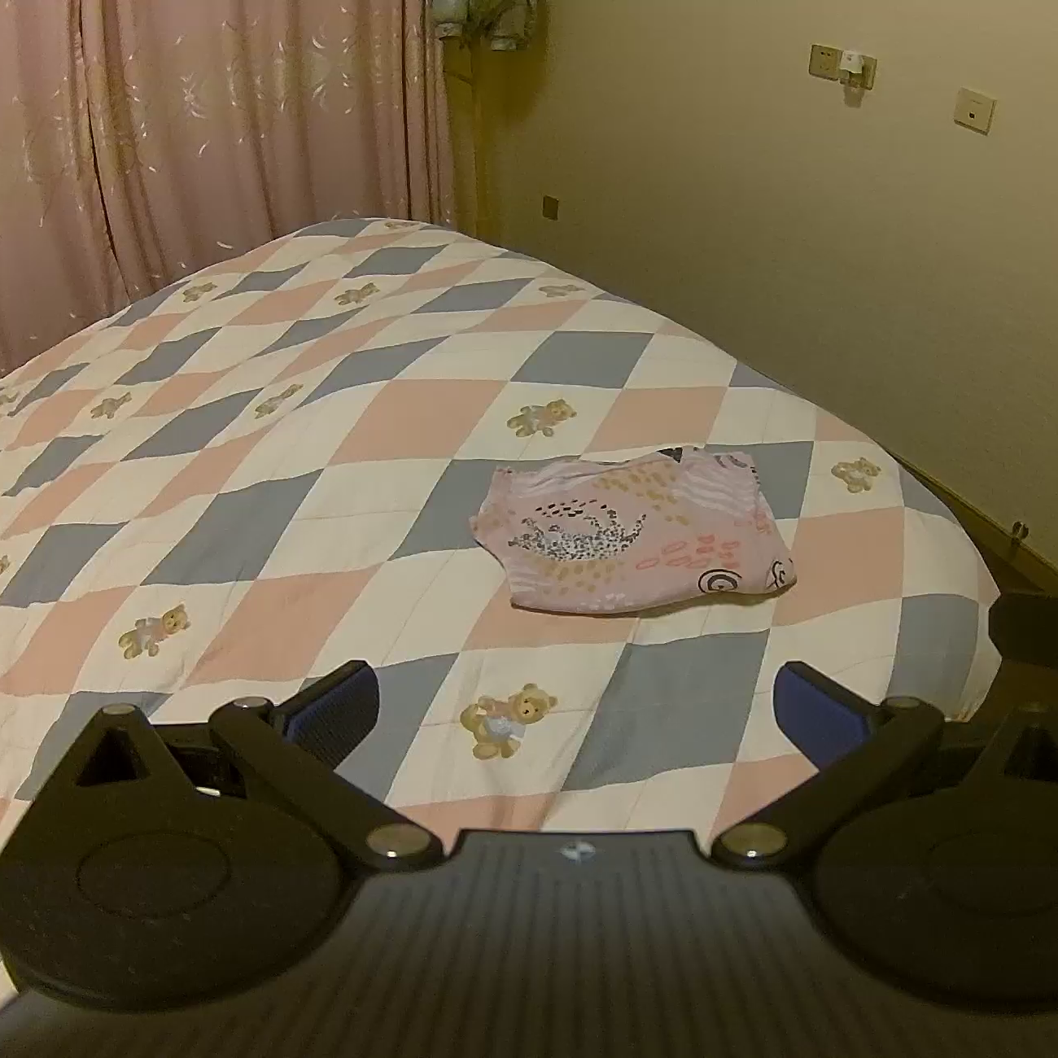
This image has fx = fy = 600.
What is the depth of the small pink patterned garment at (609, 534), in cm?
60.8
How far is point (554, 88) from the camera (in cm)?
181.2
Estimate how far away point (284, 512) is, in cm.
58.4
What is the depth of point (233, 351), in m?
0.876
